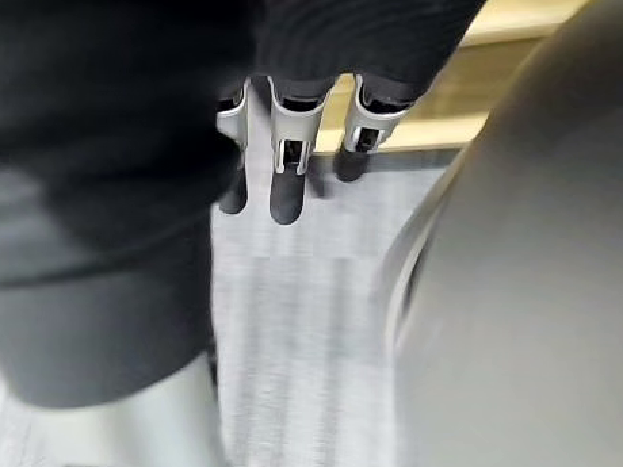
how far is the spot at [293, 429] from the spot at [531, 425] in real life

~472 millimeters

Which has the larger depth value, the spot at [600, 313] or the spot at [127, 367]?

the spot at [600, 313]

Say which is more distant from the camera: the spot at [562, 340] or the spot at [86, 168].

the spot at [562, 340]

